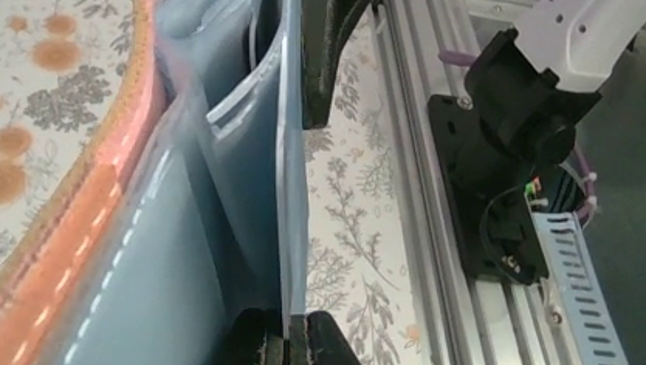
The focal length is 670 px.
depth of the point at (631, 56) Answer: 81.4 cm
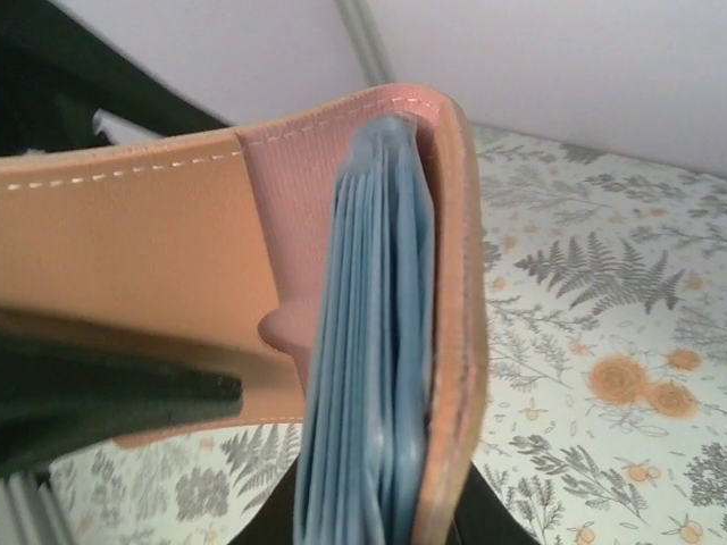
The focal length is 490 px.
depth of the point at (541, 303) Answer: 48.1 cm
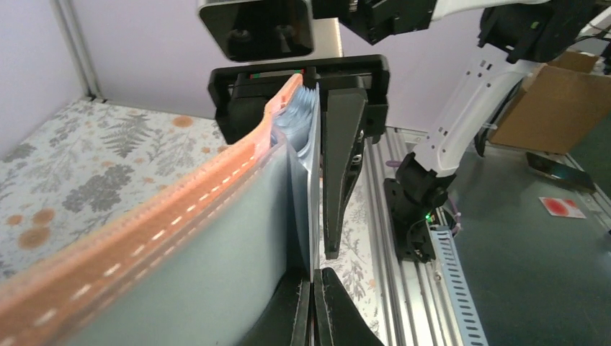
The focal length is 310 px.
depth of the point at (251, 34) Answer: 14.0 cm
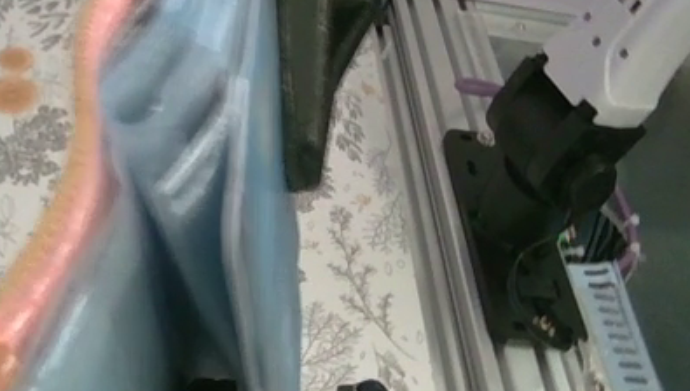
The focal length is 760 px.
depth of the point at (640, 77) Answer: 45.3 cm
